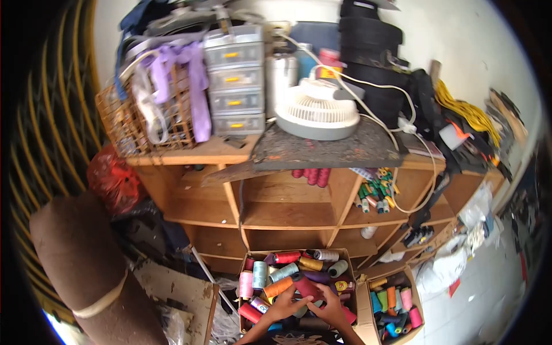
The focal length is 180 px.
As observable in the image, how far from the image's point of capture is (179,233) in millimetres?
644

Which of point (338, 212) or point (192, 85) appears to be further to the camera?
point (338, 212)

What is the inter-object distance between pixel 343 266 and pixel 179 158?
691 millimetres

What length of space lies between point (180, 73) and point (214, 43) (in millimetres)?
98

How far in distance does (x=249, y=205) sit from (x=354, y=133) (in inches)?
17.23

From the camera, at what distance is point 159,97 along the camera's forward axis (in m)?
0.259

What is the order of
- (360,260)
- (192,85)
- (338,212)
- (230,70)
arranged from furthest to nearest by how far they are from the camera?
1. (360,260)
2. (338,212)
3. (230,70)
4. (192,85)

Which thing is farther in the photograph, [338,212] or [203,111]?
[338,212]

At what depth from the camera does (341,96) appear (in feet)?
1.024

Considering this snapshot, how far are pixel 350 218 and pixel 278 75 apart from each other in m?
0.517

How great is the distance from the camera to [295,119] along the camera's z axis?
0.337 meters

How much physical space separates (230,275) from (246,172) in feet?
3.416

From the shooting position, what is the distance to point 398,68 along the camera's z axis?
12.00 inches

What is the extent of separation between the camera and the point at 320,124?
328 millimetres

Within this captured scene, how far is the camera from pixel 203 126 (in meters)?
0.352

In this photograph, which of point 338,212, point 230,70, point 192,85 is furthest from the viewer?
point 338,212

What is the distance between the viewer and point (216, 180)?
1.098 ft

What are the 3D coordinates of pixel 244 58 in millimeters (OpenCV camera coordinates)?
(-77, -257, 317)

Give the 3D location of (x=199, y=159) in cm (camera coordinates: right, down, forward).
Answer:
(-19.2, -4.1, 38.9)

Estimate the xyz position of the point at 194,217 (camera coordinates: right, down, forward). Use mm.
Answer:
(-315, 150, 586)

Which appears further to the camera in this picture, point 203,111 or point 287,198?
point 287,198

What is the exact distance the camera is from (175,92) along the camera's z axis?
0.286 m

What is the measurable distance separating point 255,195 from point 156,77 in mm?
521
